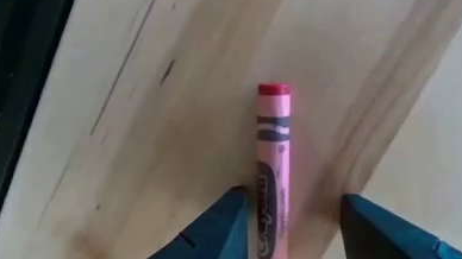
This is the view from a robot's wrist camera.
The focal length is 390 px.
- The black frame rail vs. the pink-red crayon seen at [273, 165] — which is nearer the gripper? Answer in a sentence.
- For the black frame rail versus the pink-red crayon, the item nearer the tool tip is the pink-red crayon.
